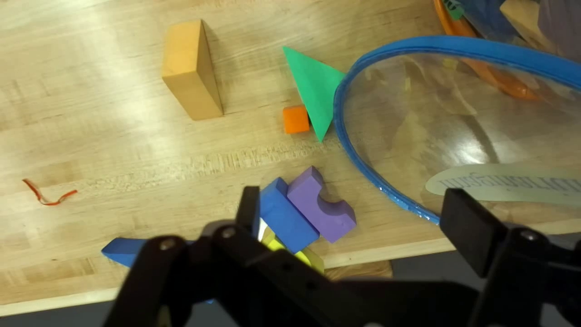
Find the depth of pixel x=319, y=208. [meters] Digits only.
0.360
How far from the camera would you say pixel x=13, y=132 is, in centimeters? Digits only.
40.7
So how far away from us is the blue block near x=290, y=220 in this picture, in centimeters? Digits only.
36.4
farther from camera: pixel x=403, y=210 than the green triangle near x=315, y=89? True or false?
True
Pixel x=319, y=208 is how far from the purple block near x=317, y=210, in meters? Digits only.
0.003
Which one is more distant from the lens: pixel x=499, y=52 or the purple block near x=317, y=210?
purple block near x=317, y=210
